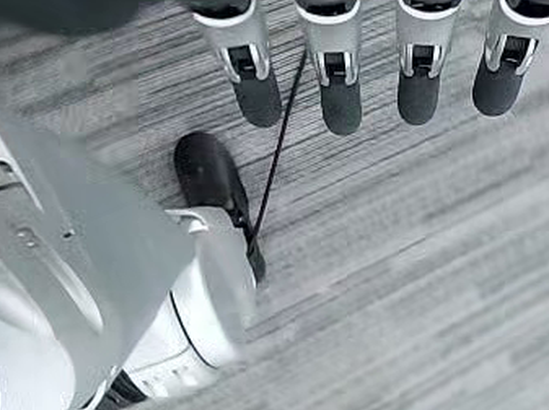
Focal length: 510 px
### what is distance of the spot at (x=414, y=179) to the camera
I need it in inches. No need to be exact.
26 in

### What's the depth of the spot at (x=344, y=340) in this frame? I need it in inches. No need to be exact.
25 in

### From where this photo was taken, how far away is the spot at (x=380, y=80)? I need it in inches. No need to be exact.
25 in

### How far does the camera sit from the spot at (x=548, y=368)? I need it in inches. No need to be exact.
27 in

